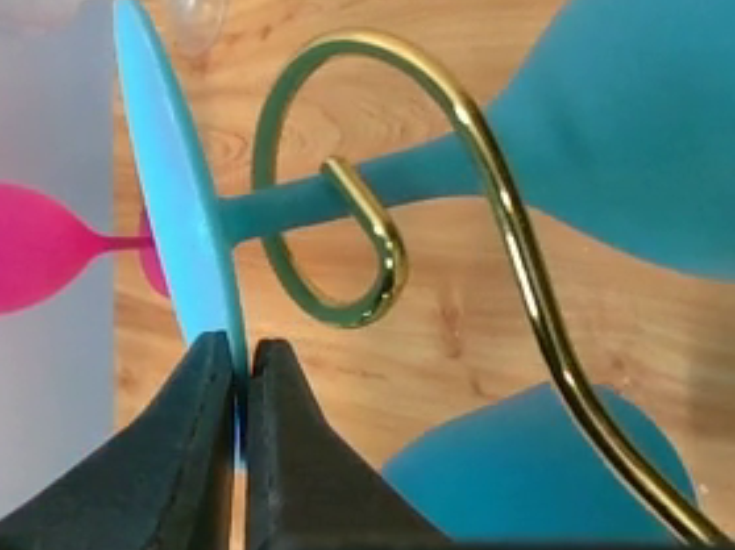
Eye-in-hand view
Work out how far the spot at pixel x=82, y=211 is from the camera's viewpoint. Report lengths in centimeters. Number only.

77.7

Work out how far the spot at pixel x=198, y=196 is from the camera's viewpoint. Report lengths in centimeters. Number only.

14.5

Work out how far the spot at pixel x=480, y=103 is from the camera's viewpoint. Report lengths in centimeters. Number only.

47.9

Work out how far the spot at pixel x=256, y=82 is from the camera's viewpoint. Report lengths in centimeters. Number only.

59.7

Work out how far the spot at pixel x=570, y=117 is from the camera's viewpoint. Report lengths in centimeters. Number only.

17.3

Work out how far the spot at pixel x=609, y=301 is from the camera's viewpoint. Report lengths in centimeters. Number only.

43.7

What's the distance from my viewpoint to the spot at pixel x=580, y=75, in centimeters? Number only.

17.5

